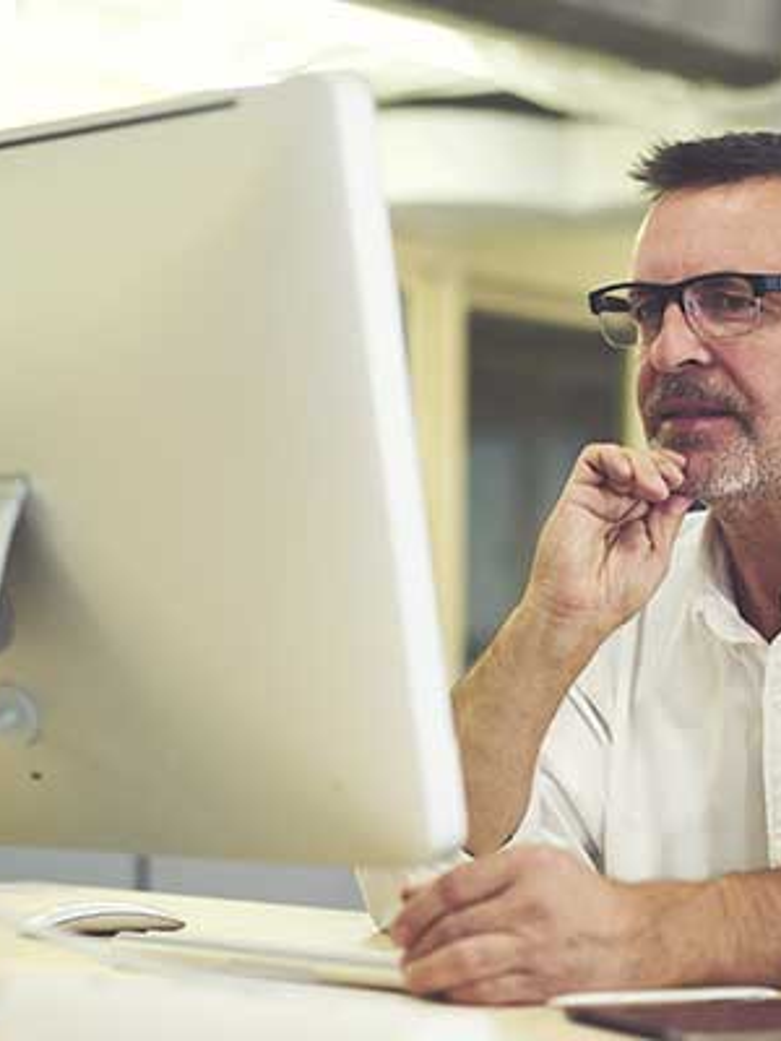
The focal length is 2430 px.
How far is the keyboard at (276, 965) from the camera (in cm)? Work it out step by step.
Edge pixels: (117, 943), (400, 970)
True size ≈ 19.7 cm
Size in the image = √((400 − 117)² + (970 − 943)²) = 284 px
Depth = focal length × true size / size in the image = 2430 × 19.7 / 284 = 168.6 cm
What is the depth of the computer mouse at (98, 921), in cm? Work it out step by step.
Edge pixels: (30, 920), (183, 920)
True size ≈ 12.1 cm
Size in the image = 183 − 30 = 153 px
Depth = focal length × true size / size in the image = 2430 × 12.1 / 153 = 192.2 cm
